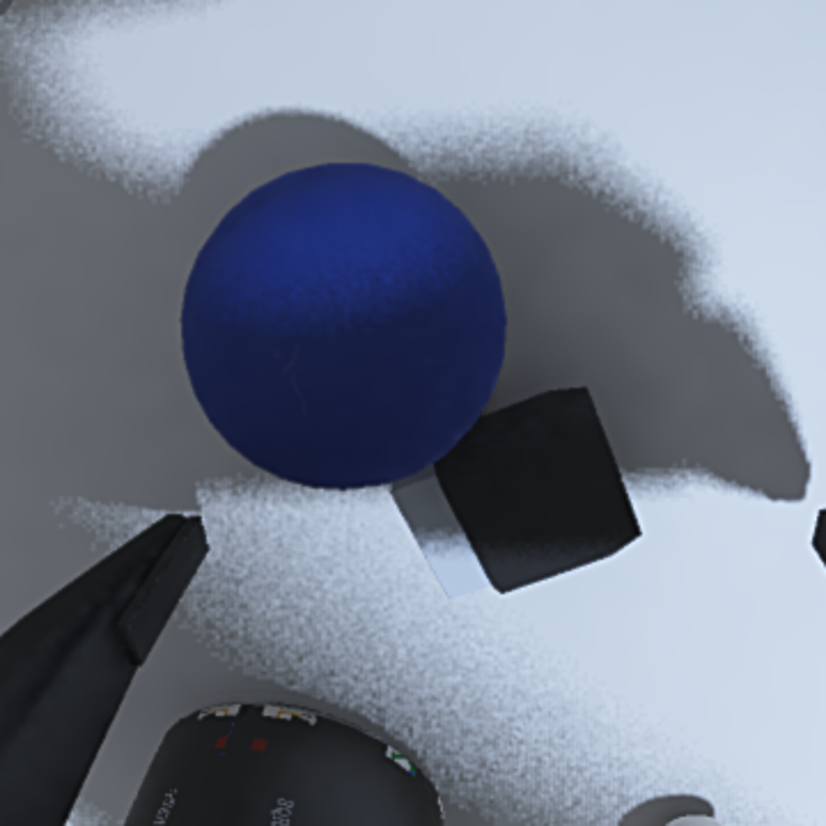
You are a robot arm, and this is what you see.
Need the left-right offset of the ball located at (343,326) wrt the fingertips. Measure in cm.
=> 1.7 cm to the left.
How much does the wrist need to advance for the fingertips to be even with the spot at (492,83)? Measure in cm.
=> 1.2 cm.
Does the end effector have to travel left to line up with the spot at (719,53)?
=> No.
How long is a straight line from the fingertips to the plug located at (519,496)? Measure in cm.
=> 1.1 cm.
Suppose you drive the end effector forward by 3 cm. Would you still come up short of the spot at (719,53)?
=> No.
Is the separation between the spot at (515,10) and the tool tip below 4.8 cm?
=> No.
